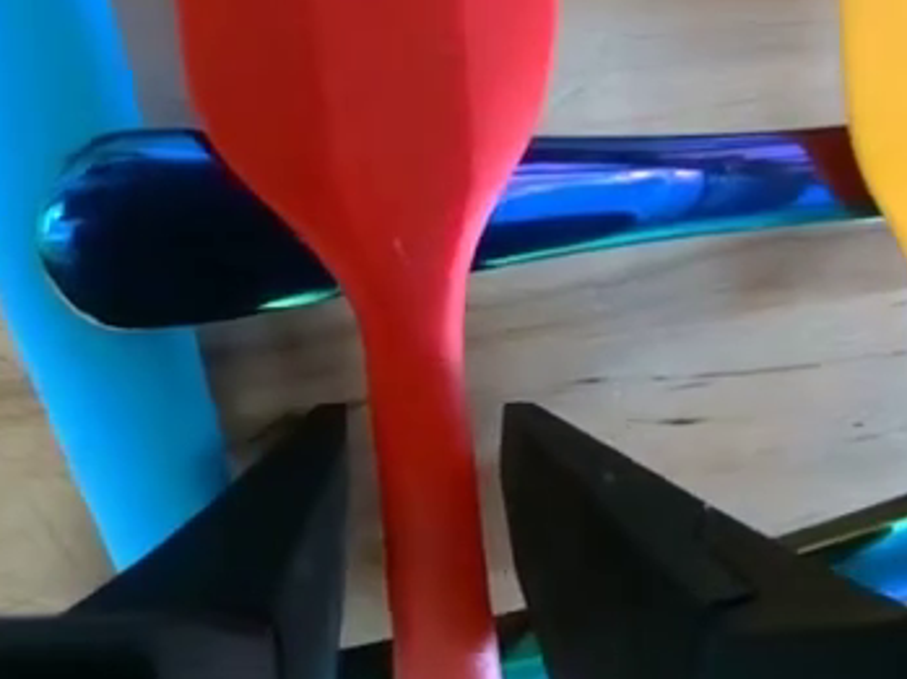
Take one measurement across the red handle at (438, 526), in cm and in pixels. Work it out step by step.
Real size ≈ 1.0 cm
Edges: (386, 532), (479, 523)
Apparent size = √((479 - 386)² + (532 - 523)²) = 93 px
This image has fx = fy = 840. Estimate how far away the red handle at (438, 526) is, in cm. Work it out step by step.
Distance from the camera = focal length · real size / apparent size = 840 · 1.0 / 93 = 9.0 cm
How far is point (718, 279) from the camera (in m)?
0.124
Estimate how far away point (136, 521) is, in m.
0.099
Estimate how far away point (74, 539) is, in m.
0.106
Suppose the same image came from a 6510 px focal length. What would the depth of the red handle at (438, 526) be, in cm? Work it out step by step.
Distance from the camera = focal length · real size / apparent size = 6510 · 1.0 / 93 = 70.0 cm
